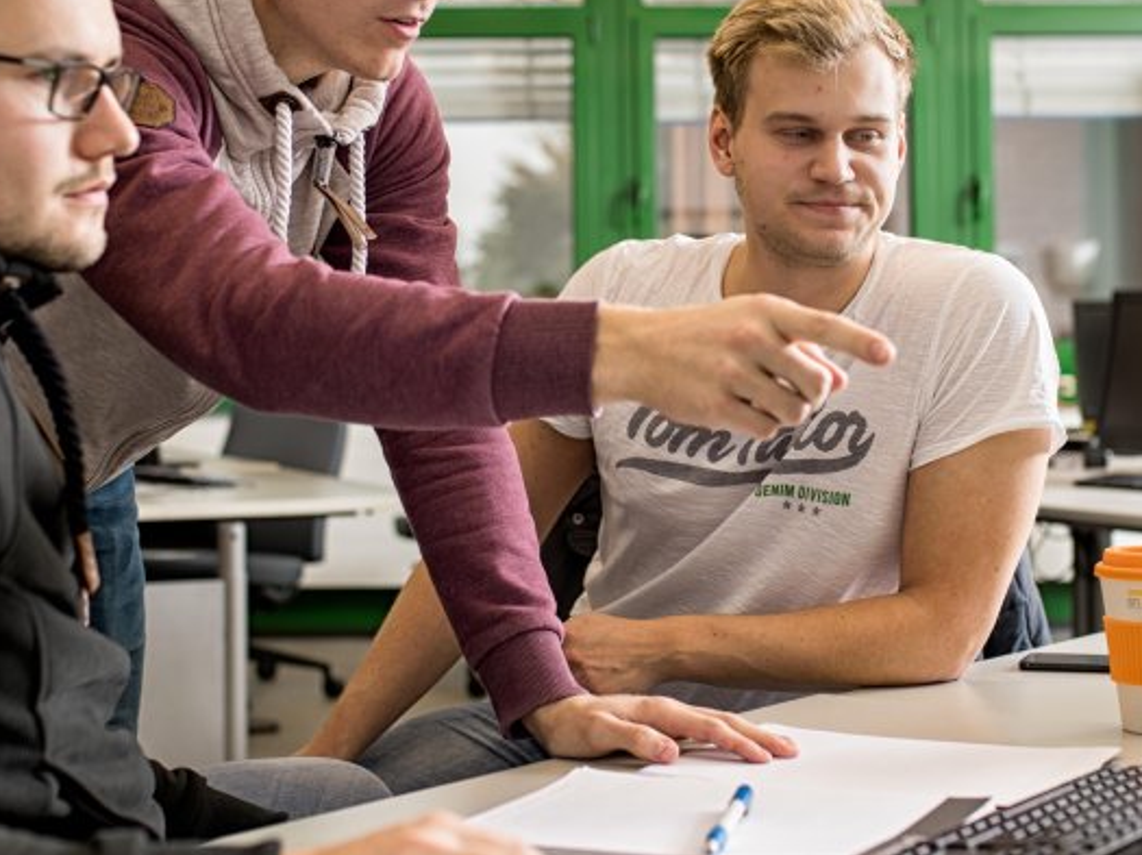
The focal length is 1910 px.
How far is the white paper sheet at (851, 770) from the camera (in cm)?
132.1
